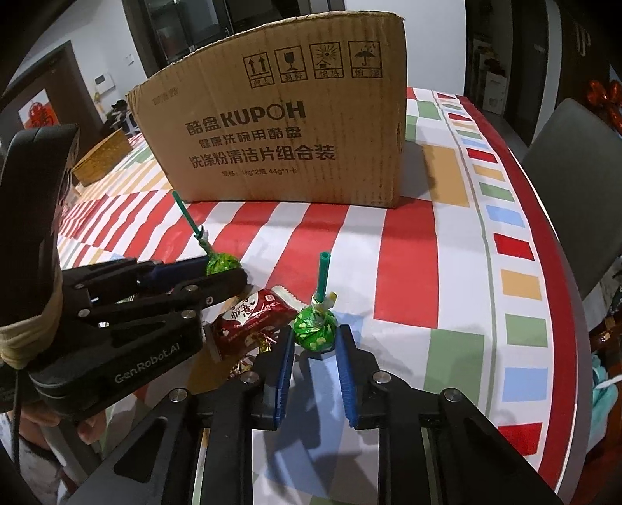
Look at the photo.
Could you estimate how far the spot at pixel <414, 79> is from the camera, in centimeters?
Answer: Estimated at 86.1 centimeters.
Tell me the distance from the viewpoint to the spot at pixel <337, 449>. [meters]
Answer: I'd estimate 0.098 meters.
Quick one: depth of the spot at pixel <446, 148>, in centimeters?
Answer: 23.1 centimeters from the camera.
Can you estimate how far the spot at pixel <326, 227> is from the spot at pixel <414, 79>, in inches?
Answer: The distance is about 49.5 inches.
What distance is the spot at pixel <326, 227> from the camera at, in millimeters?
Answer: That's 183 millimeters.
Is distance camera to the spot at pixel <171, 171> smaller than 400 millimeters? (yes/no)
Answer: Yes.
